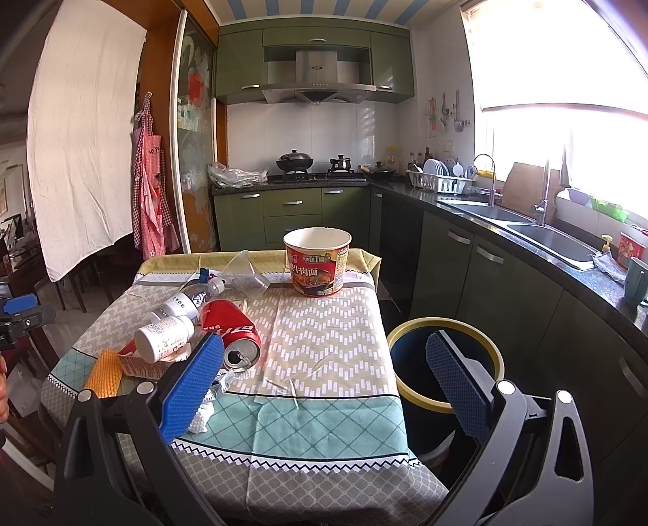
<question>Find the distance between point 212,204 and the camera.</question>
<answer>around 188.0 cm</answer>
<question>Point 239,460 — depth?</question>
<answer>around 18.7 cm</answer>
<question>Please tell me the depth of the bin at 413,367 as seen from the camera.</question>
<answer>around 45.6 cm</answer>
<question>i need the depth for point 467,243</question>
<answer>around 77.1 cm</answer>
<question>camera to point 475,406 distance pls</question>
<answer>around 6.4 cm</answer>
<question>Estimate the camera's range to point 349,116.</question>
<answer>around 210.6 cm</answer>
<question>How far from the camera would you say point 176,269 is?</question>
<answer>around 61.1 cm</answer>
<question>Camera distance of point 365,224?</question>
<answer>around 202.0 cm</answer>
